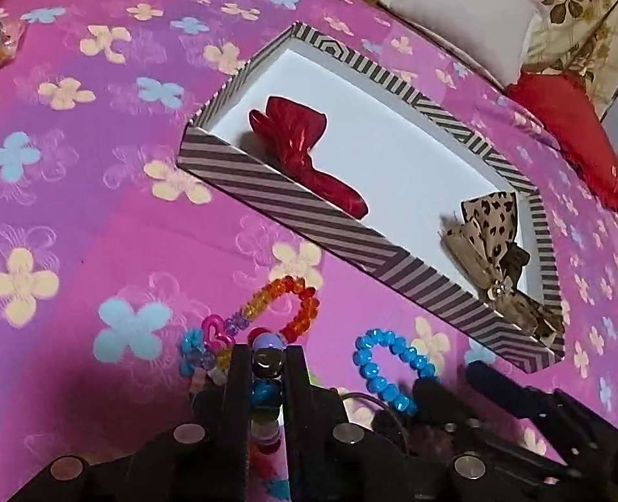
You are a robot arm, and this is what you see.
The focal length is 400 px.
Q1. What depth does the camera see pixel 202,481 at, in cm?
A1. 6.2 centimetres.

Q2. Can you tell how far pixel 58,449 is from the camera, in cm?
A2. 13.2 centimetres.

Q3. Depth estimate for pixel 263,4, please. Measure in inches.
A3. 17.3 inches.

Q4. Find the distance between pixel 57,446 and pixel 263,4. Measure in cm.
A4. 51.1 centimetres.

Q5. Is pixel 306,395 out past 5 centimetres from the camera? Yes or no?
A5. Yes.

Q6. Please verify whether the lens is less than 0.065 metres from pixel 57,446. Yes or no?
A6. No.

